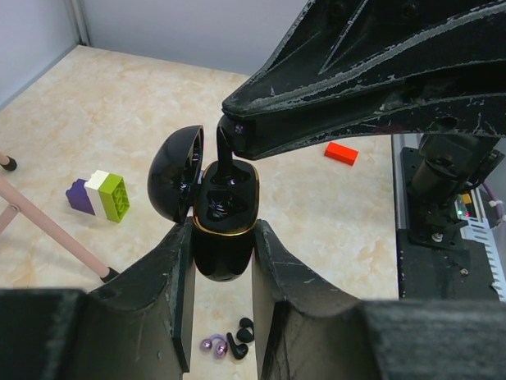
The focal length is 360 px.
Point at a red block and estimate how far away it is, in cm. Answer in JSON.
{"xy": [338, 152], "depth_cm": 59.0}
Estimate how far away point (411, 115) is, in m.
0.132
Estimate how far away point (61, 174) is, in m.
0.553
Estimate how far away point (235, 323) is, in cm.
40.7
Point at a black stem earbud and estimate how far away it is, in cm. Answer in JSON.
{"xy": [239, 349], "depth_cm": 38.1}
